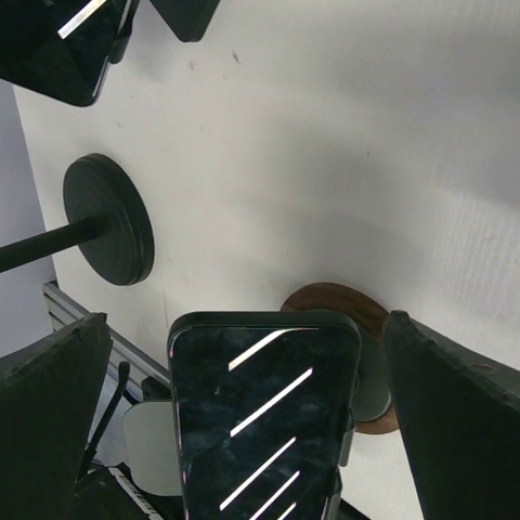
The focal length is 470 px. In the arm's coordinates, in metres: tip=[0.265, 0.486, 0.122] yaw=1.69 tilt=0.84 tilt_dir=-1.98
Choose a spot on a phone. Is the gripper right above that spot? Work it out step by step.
Phone: at (263, 365)
Going straight down, the gripper lands at: (403, 226)
Gap right in the image: about -0.004 m
Gap up in the image: about -0.029 m
Image right, in the arm's axes = (cos(yaw), sin(yaw)) = (cos(1.69), sin(1.69)) = (-0.119, 0.993)
Image up, in the arm's axes = (-sin(yaw), cos(yaw)) = (-0.993, -0.119)
Move = gap right * image right + gap up * image up = -0.004 * (-0.119, 0.993) + (-0.029) * (-0.993, -0.119) = (0.029, -0.001) m
Target = tip + move = (0.265, 0.486) + (0.029, -0.001) = (0.294, 0.485) m
Length of the move = sqrt(0.029^2 + (-0.001)^2) = 0.029 m
Lined up (within 0.02 m)? 0.029 >= 0.02, so no
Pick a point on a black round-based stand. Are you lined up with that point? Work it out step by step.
Black round-based stand: at (101, 192)
Going straight down, the gripper lands at: (403, 226)
Gap right in the image: about -0.236 m
Gap up in the image: about -0.035 m, after correcting for the viewing angle (in raw pixels, the point is above the landing spot)
Image right, in the arm's axes = (cos(yaw), sin(yaw)) = (cos(1.69), sin(1.69)) = (-0.119, 0.993)
Image up, in the arm's axes = (-sin(yaw), cos(yaw)) = (-0.993, -0.119)
Move = gap right * image right + gap up * image up = -0.236 * (-0.119, 0.993) + (-0.035) * (-0.993, -0.119) = (0.063, -0.230) m
Target = tip + move = (0.265, 0.486) + (0.063, -0.230) = (0.328, 0.256) m
Length of the move = sqrt(0.063^2 + (-0.230)^2) = 0.238 m
Lined up (within 0.02 m)? 0.238 >= 0.02, so no
